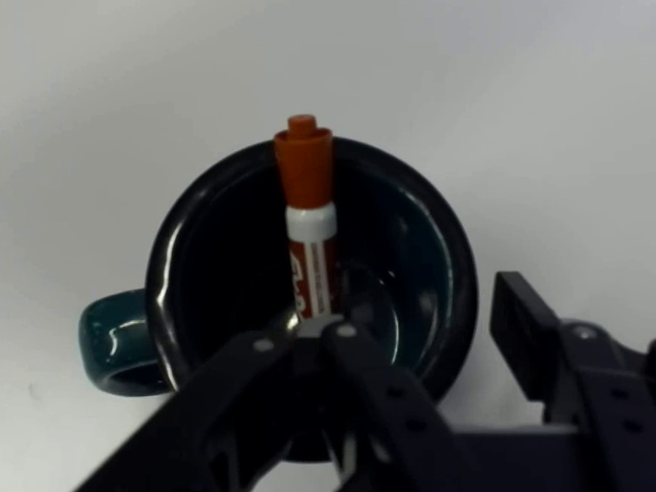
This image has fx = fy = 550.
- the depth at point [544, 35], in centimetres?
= 33
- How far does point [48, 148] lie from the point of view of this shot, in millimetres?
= 287
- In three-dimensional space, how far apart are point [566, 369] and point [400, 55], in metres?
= 0.25
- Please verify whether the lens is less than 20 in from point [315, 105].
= yes
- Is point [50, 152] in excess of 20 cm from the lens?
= yes
